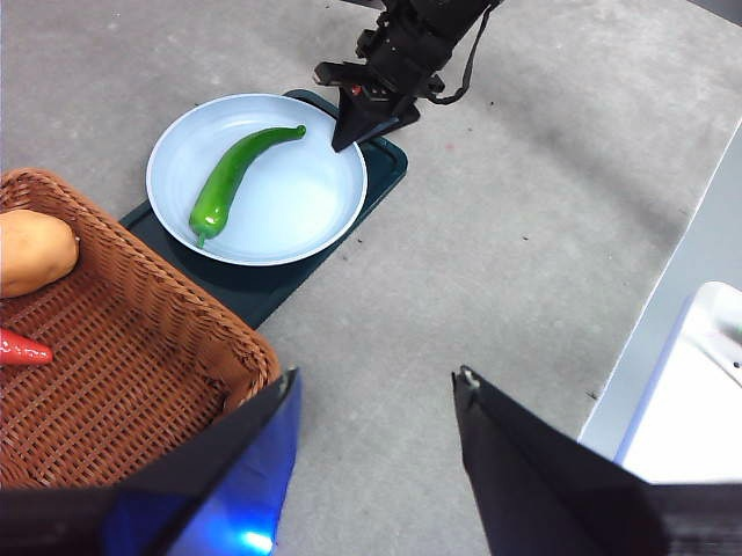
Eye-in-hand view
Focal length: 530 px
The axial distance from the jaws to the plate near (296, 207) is 0.39 m.
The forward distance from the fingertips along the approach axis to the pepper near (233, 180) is 0.38 m.
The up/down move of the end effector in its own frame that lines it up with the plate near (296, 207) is 0.04 m down.
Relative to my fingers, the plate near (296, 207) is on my left.
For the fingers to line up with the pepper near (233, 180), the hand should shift 0.14 m to the left.
